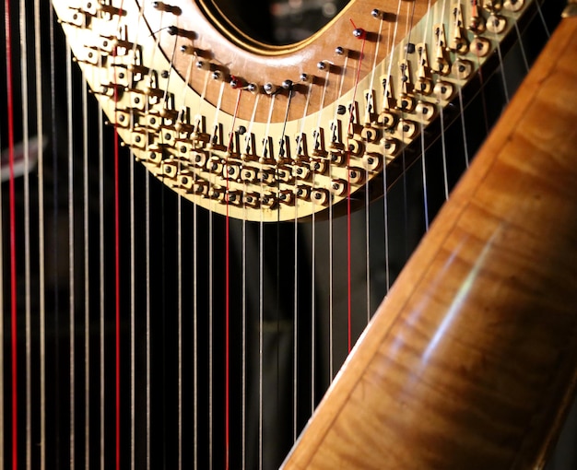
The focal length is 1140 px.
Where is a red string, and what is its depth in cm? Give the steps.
Pixel: (349, 212)
Edge pixels: (349, 350), (352, 21)
Apparent size = √((352 − 349)² + (350 − 21)²) = 329 px
Physical size ≈ 27.0 cm
Depth = focal length × physical size ÷ apparent size = 1140 × 27.0 ÷ 329 = 93.6 cm
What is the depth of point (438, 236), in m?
0.808
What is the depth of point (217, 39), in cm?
102.2
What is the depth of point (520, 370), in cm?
76.7
